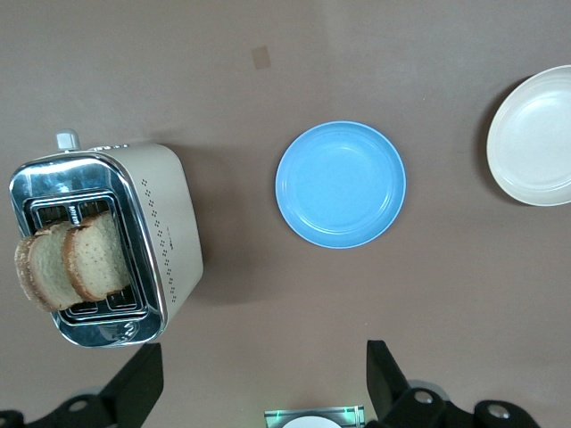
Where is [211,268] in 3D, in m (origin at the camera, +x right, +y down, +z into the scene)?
(-0.133, 0.089, 0.603)

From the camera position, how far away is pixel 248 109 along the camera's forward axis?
0.529 meters

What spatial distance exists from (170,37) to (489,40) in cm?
46.0

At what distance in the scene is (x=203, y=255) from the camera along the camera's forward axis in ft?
1.959

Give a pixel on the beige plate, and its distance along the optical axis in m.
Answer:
(533, 138), 0.503 m

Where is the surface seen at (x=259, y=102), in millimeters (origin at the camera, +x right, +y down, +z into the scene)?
(-44, -175, 526)

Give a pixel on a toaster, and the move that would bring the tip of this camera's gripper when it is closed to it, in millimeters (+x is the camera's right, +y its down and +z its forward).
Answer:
[165,237], offset (-150, -36, 285)

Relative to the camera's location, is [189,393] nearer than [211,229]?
No

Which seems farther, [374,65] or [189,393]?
[189,393]

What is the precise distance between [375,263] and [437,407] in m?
0.496

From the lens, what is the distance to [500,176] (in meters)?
0.518

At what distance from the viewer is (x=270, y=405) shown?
677 millimetres

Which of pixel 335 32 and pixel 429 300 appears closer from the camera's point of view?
pixel 335 32

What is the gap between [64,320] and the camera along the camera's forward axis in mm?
436

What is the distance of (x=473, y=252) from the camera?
0.569 m

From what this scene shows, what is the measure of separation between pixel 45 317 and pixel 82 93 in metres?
0.426

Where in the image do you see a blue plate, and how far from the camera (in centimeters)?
[341,185], 54.3 centimeters

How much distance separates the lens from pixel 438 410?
0.098 metres

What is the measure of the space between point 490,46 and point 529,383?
587mm

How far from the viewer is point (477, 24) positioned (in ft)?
1.581
